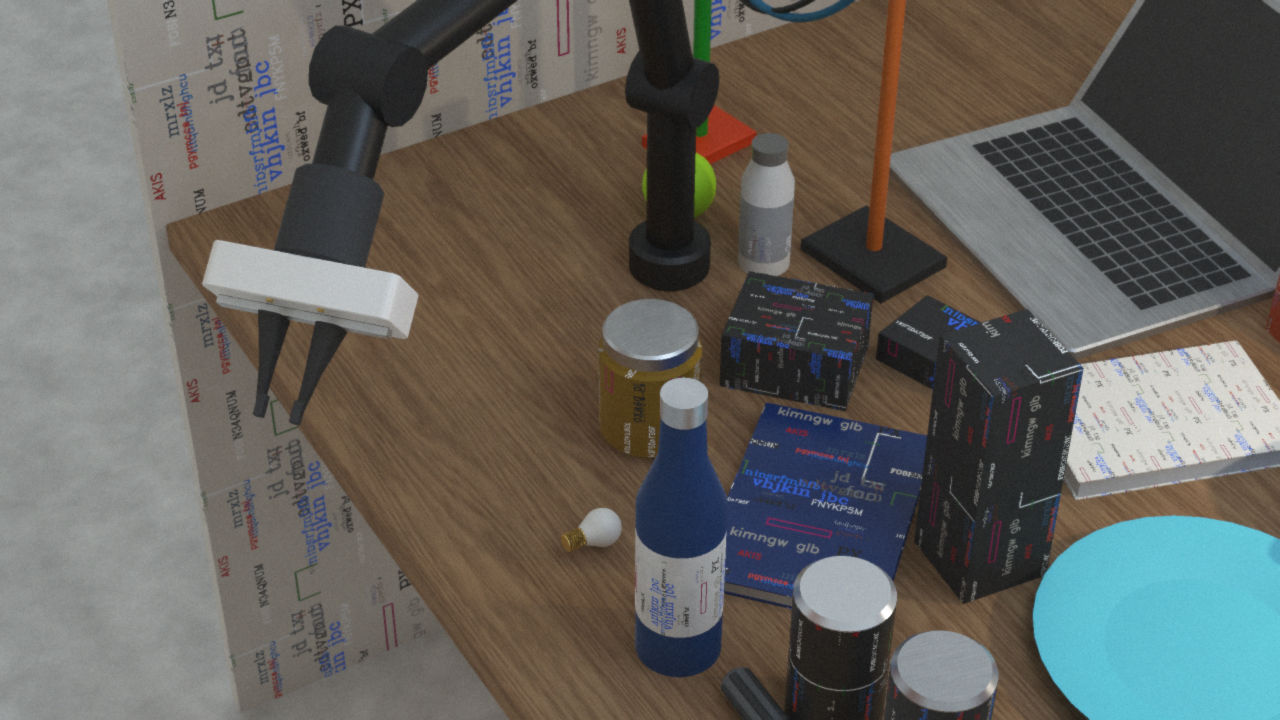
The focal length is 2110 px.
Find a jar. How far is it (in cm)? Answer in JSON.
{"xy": [641, 368], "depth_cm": 155.2}
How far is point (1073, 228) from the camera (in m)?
1.820
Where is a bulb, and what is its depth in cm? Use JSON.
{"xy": [594, 530], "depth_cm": 152.1}
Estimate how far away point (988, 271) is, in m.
1.780
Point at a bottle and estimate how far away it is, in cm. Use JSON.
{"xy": [766, 207], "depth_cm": 173.9}
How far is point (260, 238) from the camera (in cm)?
182.6
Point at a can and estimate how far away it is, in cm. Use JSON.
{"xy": [840, 641], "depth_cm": 132.3}
